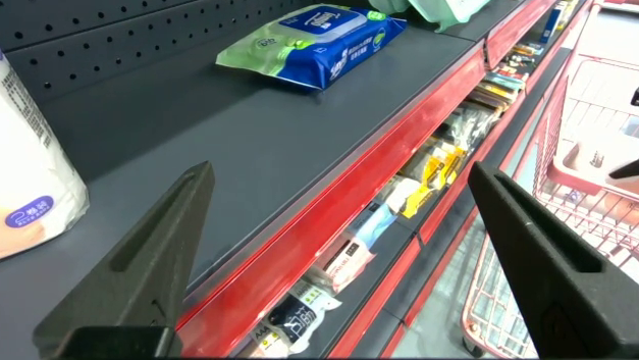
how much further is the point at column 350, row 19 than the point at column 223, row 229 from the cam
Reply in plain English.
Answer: 6.8 in behind.
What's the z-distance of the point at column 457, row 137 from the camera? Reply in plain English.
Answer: I'd say 35.6 in.
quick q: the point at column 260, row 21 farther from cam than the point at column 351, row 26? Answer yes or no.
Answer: yes
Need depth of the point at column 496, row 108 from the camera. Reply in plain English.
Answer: The point at column 496, row 108 sits about 41.4 in away.
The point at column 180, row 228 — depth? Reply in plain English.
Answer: The camera is 3.8 in from the point at column 180, row 228.
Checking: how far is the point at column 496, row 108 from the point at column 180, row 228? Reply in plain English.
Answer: Estimated: 45.6 in.
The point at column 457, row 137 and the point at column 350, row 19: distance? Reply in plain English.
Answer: Estimated: 24.5 in.
